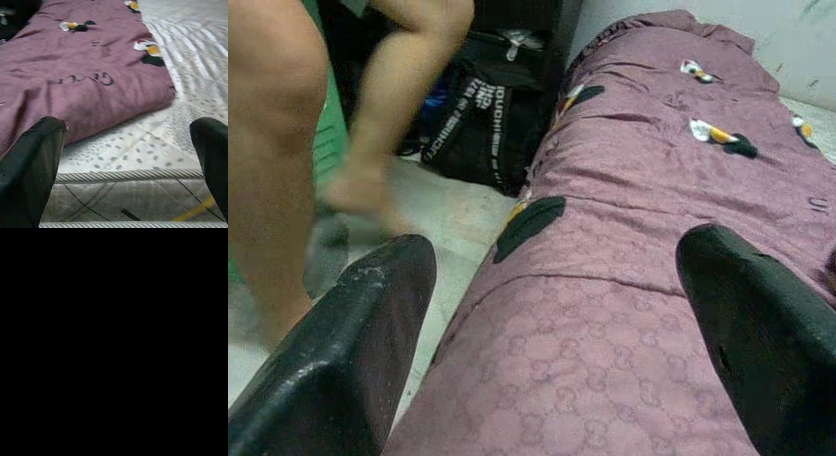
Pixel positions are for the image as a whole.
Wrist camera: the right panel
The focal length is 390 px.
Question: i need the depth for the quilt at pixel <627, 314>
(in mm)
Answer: I'd say 280mm.

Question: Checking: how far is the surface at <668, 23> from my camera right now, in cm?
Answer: Roughly 119.9cm.

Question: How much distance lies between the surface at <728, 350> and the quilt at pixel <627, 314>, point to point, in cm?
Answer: Around 20.5cm.

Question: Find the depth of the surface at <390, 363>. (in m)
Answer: I'd say 0.073m.

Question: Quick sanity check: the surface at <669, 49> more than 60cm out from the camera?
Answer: Yes

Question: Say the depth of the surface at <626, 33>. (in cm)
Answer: Roughly 116.1cm from the viewpoint.

